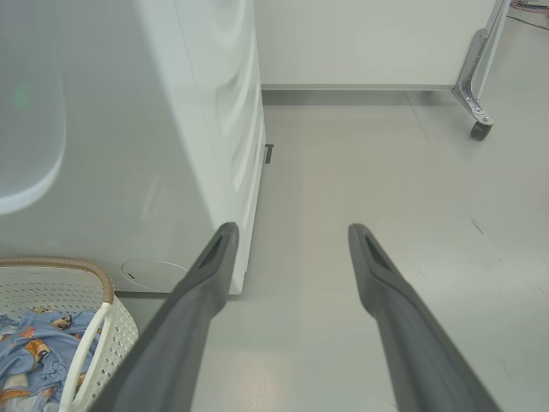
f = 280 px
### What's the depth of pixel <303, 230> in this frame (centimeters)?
54.4

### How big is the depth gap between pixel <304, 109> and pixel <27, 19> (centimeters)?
68.2

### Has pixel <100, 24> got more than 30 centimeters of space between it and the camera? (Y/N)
N

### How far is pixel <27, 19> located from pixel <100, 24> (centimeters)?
5.7

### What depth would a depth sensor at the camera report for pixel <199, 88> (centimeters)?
24.3

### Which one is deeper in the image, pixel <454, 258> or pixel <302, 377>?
pixel <454, 258>

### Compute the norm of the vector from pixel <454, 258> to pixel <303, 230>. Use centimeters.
27.4

